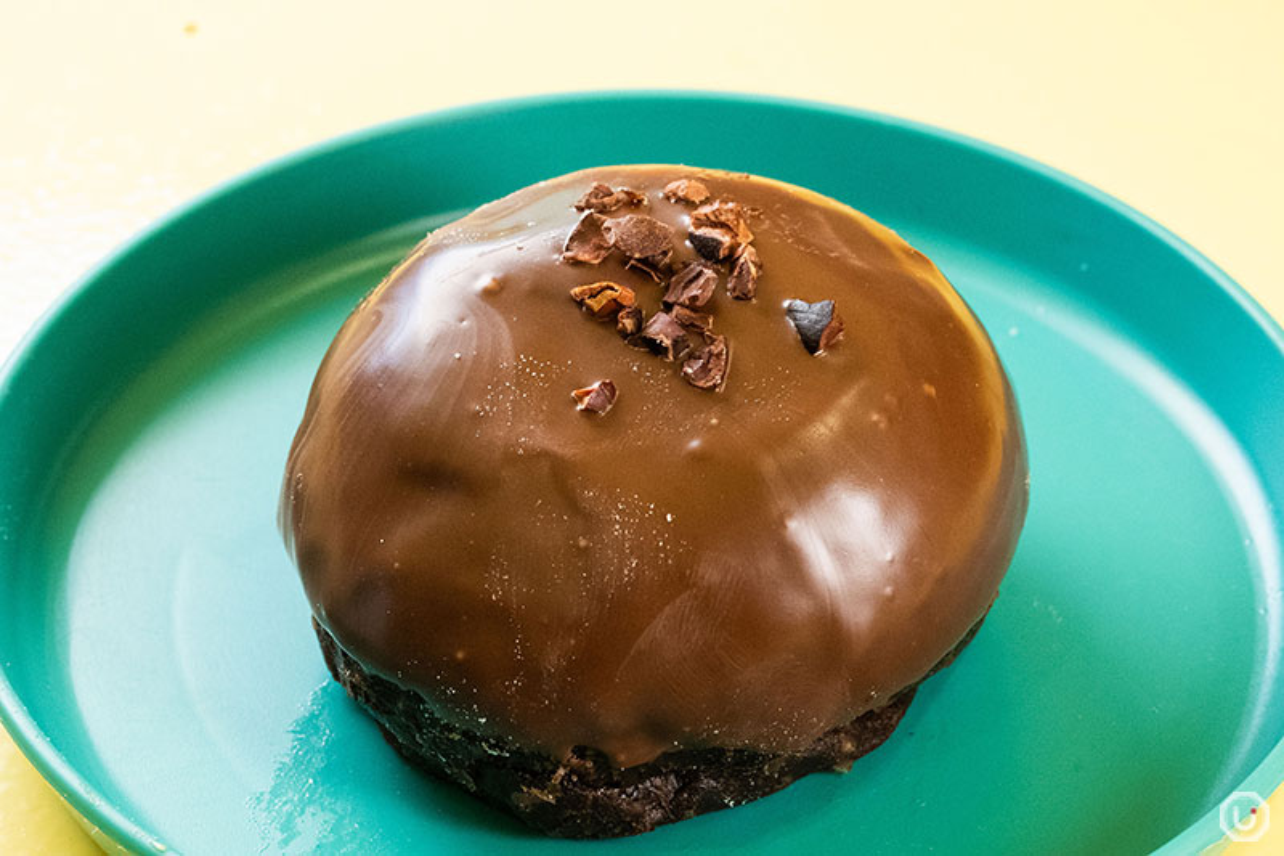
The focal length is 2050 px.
How far into the scene is the spot at pixel (235, 474), counting from the camera?
(1) 6.6 cm
(2) 29.6 cm
(3) 3.1 cm
(4) 14.0 cm
Answer:
2
Depth to the chocolate glazed donut near (654, 493), please.
(1) 22.4 cm
(2) 15.5 cm
(3) 32.5 cm
Answer:
1
How far away does the spot at pixel (93, 514) sit from the point where this was shot?
(1) 16.3 cm
(2) 51.0 cm
(3) 28.8 cm
(4) 9.2 cm
Answer:
3
Is the spot at pixel (564, 736) nearer than 10 cm to the camera or not?
(1) No
(2) Yes
Answer:
1
